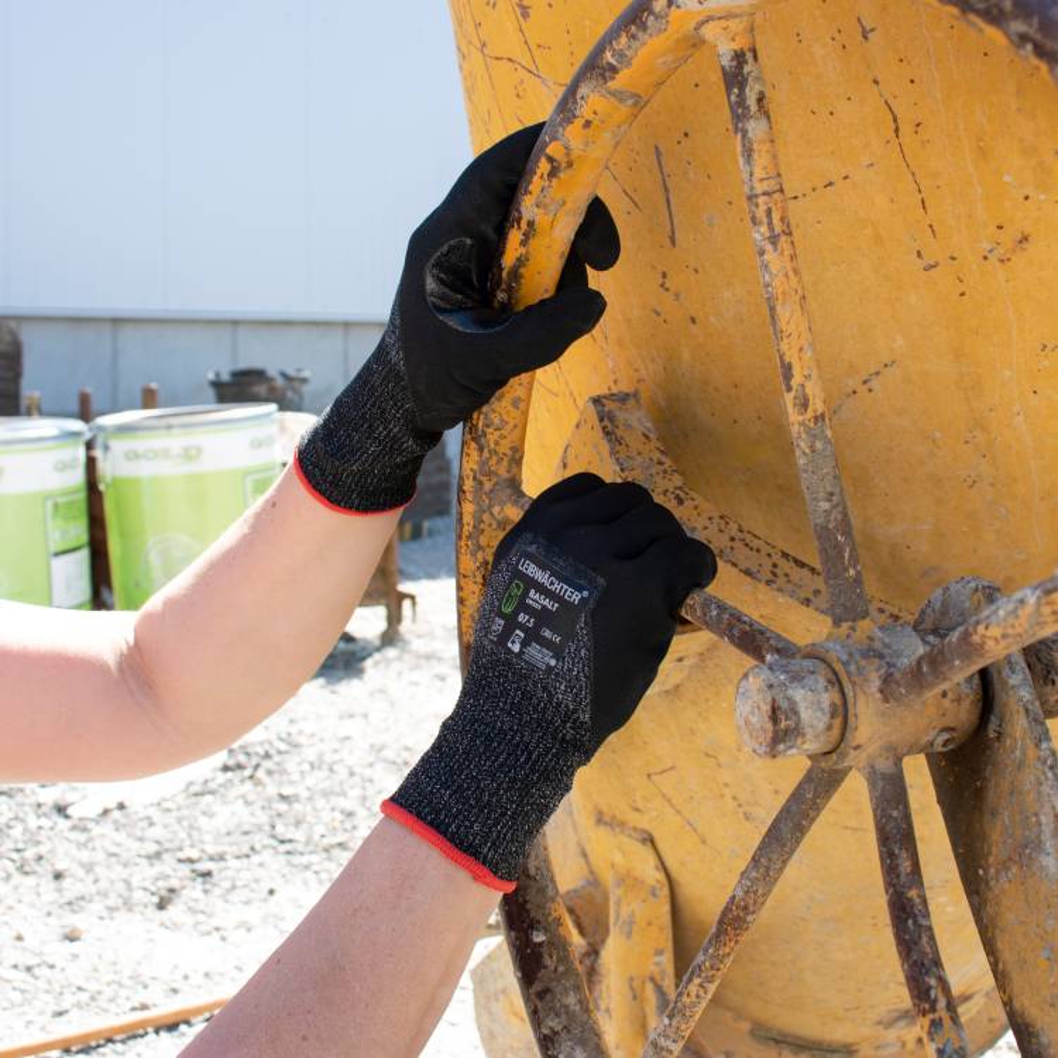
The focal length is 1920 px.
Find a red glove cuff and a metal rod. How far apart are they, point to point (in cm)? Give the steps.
Red glove cuff: pixel (446, 848), depth: about 93.9 cm
Metal rod: pixel (792, 323), depth: about 90.5 cm
Offset in the image plane: about 30.2 cm
Depth offset = 93.9 - 90.5 = 3.4 cm
Straight-line distance = sqrt(offset in the image plane^2 + depth offset^2) = sqrt(30.2^2 + 3.4^2) = 30.4 cm
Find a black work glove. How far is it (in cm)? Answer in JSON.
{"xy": [552, 669], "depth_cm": 95.4}
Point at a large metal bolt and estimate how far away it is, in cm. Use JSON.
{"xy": [790, 708], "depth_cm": 86.1}
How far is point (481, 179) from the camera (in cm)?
101.3
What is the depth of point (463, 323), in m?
1.01
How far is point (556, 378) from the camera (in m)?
1.21
